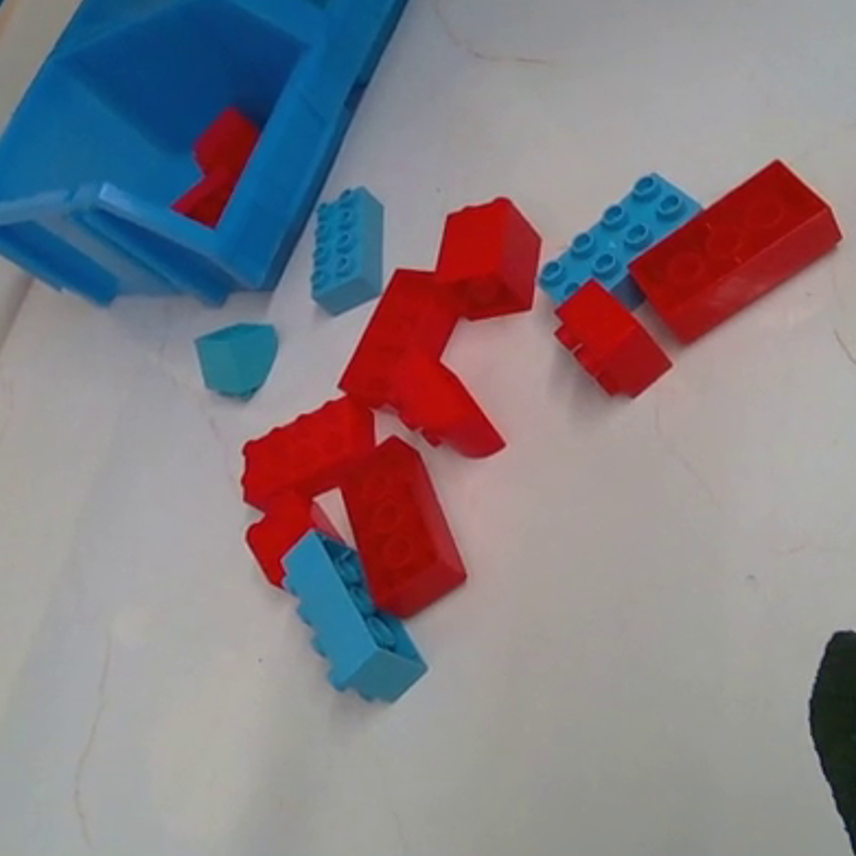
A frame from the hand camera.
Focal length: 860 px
**Question:** Tell me if the small teal brick seen at (349,220) is wider than 10mm.
**Answer:** yes

**Question:** Compare the red lego seen at (773,224) with the small teal brick seen at (349,220): which one is closer to the camera?
**Answer:** red lego

**Question:** What does the red lego seen at (773,224) measure across in millimeters? Leave out the unit.
**Answer:** 36

**Question:** Distance, the blue bin seen at (193,38) to the red lego seen at (773,224) in millimeters? Leave out the unit.
**Answer:** 372

**Question:** Need to know how long the red lego seen at (773,224) is before moving on. Use millimeters. Leave out the unit.
**Answer:** 64

